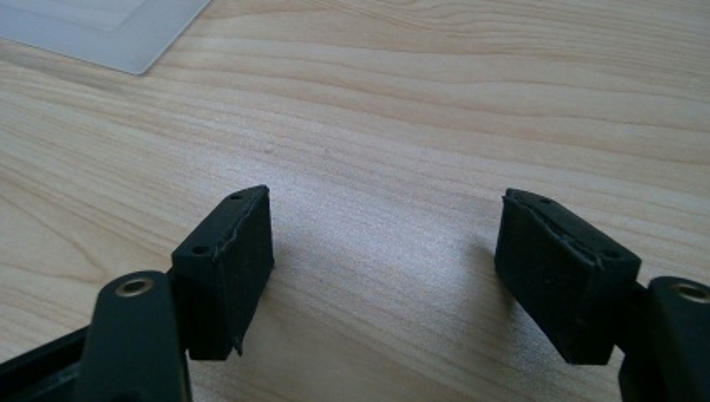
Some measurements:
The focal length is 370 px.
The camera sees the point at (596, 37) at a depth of 6.0 inches.
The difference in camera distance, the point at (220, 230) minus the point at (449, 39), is -3.3 inches.
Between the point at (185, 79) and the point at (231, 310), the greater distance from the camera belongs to the point at (185, 79).
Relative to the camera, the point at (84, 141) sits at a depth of 5.0 inches.
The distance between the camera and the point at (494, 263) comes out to 4.2 inches.
